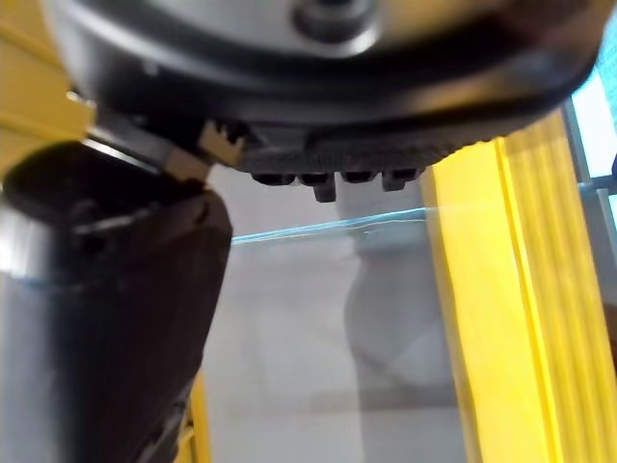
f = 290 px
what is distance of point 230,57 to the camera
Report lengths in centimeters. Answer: 5 cm.
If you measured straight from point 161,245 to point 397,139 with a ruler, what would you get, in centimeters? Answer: The distance is about 5 cm.
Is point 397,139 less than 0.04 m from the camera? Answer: no
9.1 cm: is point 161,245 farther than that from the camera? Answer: no
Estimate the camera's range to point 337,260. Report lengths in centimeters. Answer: I'd estimate 86 cm.
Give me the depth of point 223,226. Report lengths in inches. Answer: Roughly 3 in.
